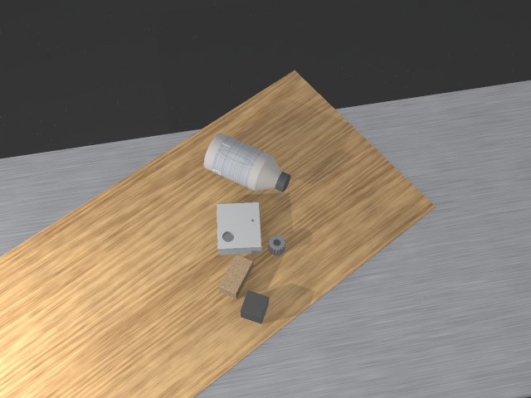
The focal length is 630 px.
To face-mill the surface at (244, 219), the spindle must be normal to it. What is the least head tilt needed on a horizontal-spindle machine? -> about 90 deg
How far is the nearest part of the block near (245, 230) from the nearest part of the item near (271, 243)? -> about 1 cm
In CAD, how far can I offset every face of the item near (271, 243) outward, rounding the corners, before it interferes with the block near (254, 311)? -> about 8 cm
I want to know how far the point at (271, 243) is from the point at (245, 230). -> about 5 cm
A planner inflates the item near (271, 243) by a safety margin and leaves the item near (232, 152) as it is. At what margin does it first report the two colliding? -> about 7 cm
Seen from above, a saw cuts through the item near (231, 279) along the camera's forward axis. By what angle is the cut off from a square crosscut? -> about 64 deg
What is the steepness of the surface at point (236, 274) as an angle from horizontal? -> about 0 deg
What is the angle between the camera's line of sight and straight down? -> about 28 deg
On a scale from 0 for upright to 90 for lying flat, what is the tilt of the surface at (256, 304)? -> about 90 deg
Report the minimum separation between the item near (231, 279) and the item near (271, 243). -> about 3 cm
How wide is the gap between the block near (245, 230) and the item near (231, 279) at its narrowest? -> about 1 cm
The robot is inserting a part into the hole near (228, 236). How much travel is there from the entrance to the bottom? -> about 1 cm
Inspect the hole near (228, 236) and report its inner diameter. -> about 2 cm
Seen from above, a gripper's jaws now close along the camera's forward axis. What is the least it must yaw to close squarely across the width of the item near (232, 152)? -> about 27 deg
